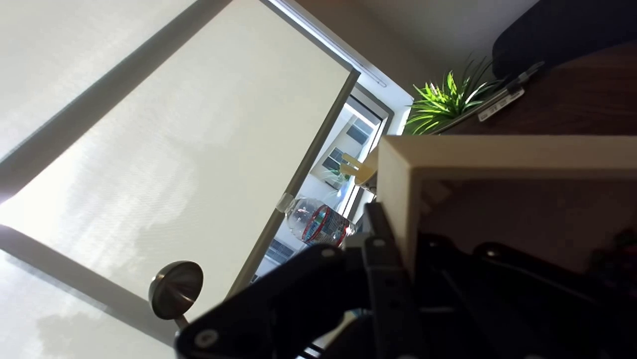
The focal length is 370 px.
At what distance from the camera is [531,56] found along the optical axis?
148.8 cm

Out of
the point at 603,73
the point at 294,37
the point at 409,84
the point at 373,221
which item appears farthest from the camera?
the point at 409,84

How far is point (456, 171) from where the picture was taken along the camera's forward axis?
4.32 inches

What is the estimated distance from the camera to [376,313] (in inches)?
3.38

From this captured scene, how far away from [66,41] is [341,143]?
52.26 inches

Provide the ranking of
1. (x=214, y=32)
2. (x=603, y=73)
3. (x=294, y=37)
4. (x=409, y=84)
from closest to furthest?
(x=603, y=73) → (x=214, y=32) → (x=294, y=37) → (x=409, y=84)

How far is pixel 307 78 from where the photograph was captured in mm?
1617

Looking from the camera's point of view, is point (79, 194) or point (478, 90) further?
point (478, 90)

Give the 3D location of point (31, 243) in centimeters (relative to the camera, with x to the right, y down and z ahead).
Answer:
(-73.0, 15.4, 92.2)

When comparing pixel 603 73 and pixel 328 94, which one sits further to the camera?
pixel 328 94

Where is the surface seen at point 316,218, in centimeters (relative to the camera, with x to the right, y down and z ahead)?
(-0.8, 5.5, 55.6)

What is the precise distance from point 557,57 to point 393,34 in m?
0.925

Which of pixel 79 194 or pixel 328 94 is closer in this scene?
pixel 79 194

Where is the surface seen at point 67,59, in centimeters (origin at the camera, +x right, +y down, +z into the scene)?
(-76.2, -37.1, 110.1)

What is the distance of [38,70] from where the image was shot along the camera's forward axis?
3.454 feet

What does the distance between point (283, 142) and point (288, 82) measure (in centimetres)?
29.0

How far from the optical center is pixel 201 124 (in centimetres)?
126.3

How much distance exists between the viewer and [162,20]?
131.0 centimetres

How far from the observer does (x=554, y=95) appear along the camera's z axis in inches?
19.24

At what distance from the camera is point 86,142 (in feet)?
3.466

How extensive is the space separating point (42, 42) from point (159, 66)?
0.319 meters

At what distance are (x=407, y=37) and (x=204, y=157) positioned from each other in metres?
1.399

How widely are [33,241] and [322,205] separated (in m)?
0.819
